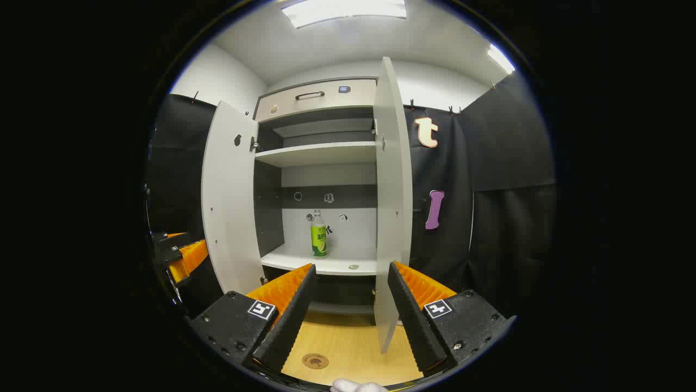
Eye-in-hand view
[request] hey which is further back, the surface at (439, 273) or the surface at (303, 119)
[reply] Probably the surface at (439, 273).
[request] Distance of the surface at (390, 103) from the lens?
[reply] Around 255 millimeters.
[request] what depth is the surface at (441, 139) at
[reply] It's 1064 millimeters away.
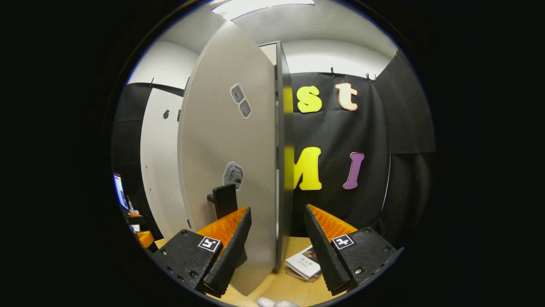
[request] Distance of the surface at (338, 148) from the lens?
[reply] Around 860 millimeters.
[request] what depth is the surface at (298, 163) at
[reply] It's 949 millimeters away.
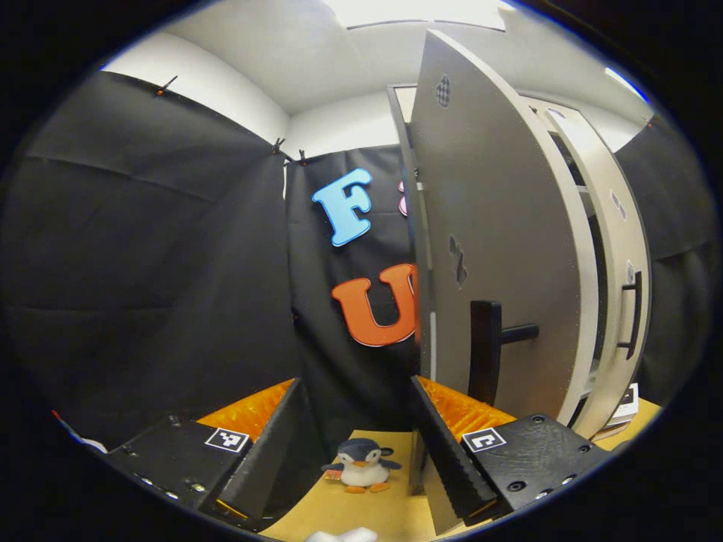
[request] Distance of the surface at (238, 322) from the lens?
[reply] Around 741 millimeters.
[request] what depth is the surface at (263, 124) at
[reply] It's 1318 millimeters away.
